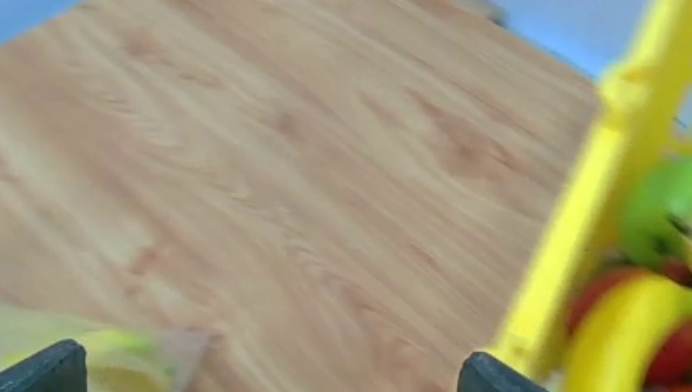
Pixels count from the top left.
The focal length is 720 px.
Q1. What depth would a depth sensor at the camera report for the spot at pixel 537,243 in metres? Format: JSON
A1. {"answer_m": 0.573}

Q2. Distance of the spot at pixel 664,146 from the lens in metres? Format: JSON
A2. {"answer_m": 0.482}

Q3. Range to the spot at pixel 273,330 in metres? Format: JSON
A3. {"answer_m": 0.519}

